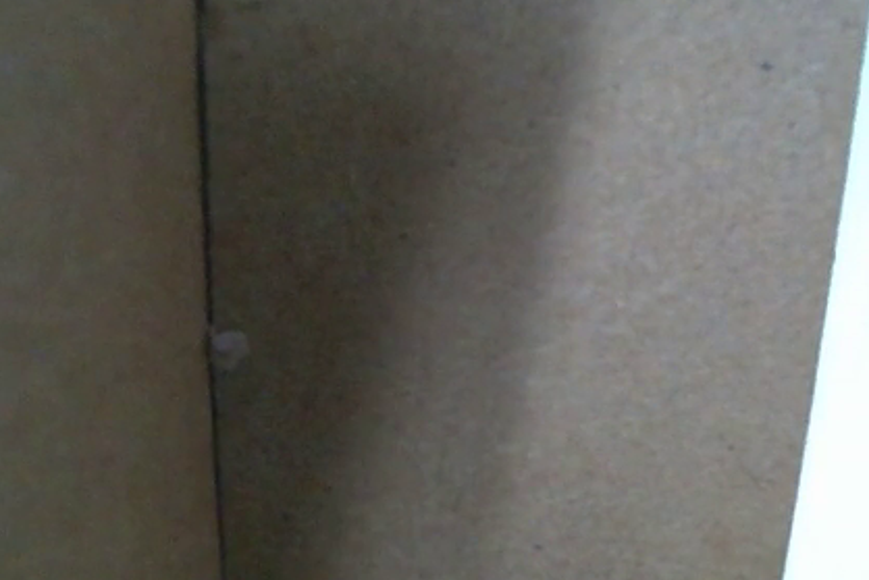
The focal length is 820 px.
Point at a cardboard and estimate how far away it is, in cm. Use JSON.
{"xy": [533, 82], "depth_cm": 5.0}
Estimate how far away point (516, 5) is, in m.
0.048
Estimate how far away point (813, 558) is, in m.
0.170
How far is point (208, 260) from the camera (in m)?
0.050
